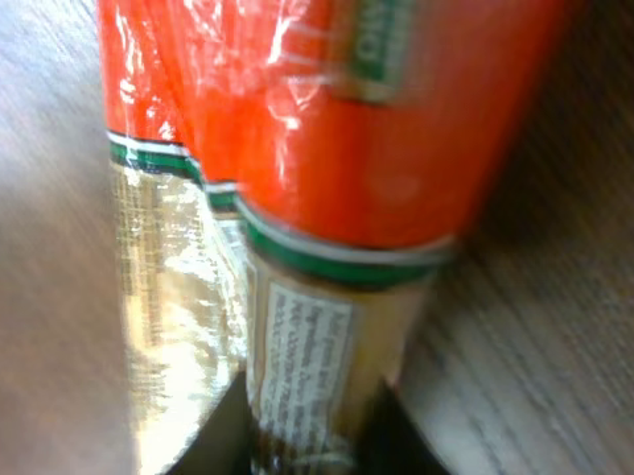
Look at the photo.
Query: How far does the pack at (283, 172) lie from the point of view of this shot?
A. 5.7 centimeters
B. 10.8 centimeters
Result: A.
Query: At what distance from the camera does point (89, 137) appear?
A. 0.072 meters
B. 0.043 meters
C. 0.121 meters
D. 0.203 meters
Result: C.
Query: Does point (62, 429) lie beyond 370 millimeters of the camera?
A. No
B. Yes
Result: A.
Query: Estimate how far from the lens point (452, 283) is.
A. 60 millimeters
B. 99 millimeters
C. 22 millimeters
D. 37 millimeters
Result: B.
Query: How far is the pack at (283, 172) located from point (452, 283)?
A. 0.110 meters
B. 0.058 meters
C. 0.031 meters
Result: B.
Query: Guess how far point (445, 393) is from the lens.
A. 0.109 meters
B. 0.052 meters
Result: A.
